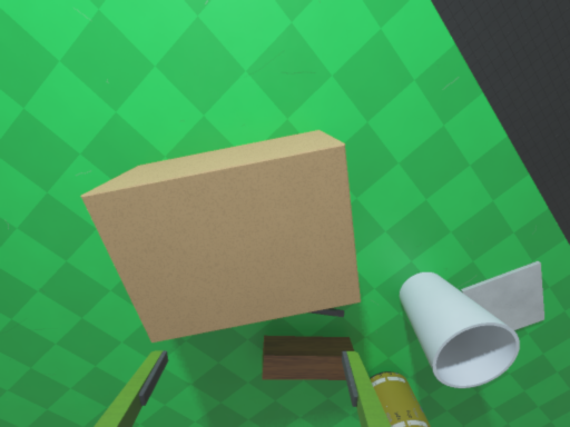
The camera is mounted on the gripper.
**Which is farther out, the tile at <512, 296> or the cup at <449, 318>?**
The tile.

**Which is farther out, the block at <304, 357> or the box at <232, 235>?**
The block.

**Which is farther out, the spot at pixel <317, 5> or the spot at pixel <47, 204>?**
The spot at pixel <47, 204>.

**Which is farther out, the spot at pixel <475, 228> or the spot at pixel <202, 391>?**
The spot at pixel <202, 391>.

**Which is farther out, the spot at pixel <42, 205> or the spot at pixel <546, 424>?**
The spot at pixel <546, 424>.

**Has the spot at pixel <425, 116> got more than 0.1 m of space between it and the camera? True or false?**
True.

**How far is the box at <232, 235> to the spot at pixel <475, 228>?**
0.275 m.

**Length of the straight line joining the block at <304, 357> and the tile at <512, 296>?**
0.267 m.

